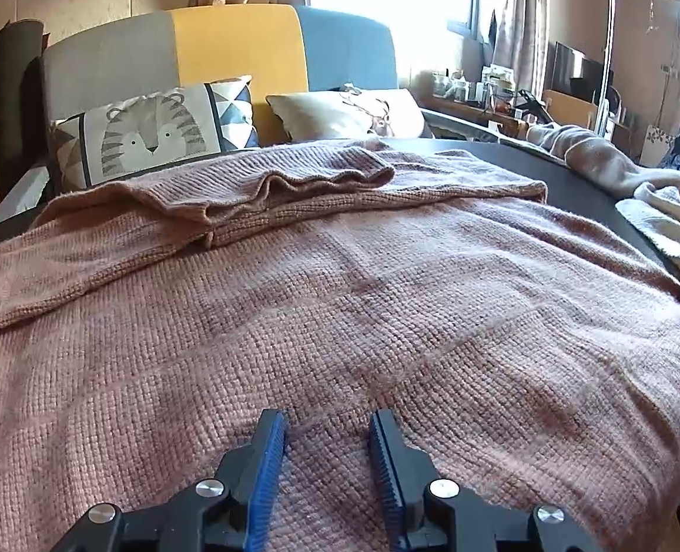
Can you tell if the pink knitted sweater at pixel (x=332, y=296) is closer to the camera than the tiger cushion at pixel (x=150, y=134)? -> Yes.
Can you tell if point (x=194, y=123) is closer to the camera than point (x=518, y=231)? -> No.
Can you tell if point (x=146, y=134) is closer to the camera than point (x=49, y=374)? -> No.
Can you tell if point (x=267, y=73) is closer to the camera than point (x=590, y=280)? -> No.
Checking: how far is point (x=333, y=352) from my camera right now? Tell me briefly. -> That's 5.8 in.
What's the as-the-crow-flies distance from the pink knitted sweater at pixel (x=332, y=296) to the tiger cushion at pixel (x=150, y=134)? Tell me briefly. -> Estimated: 30.2 in.
